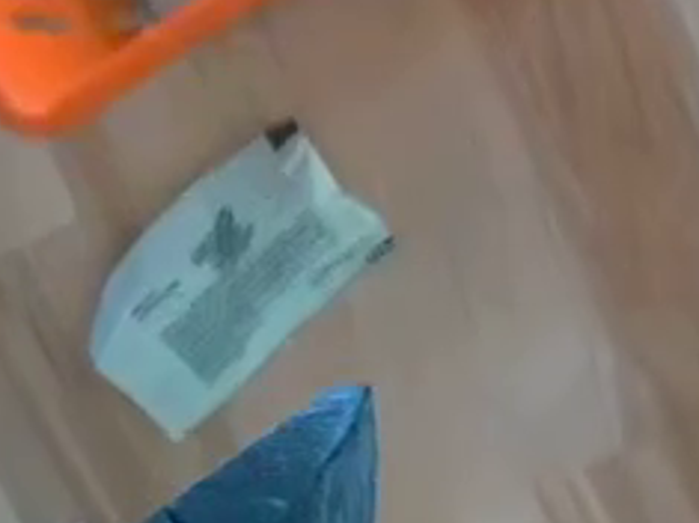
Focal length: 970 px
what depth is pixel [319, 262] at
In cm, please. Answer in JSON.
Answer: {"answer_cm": 19.3}
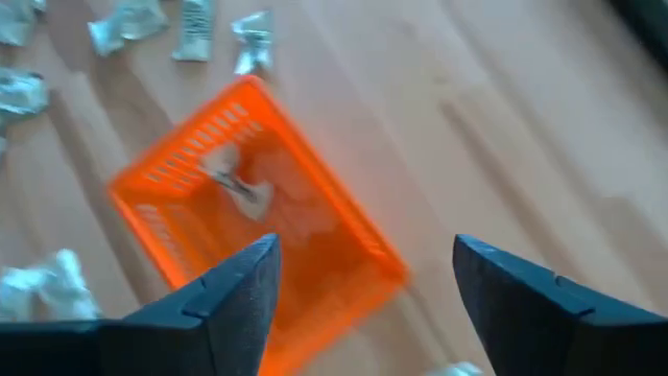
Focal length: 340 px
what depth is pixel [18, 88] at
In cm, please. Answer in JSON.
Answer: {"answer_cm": 27.1}
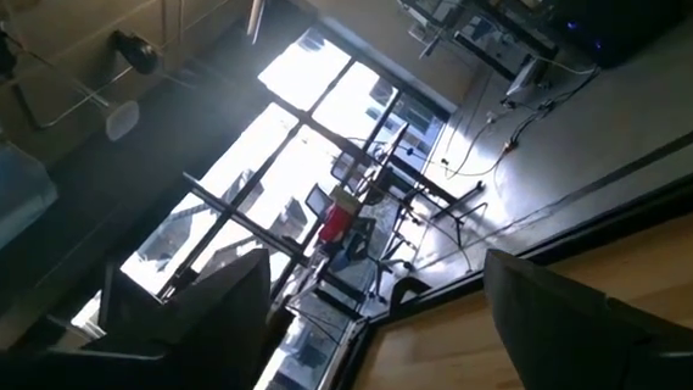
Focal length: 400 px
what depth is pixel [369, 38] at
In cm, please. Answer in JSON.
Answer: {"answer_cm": 411.0}
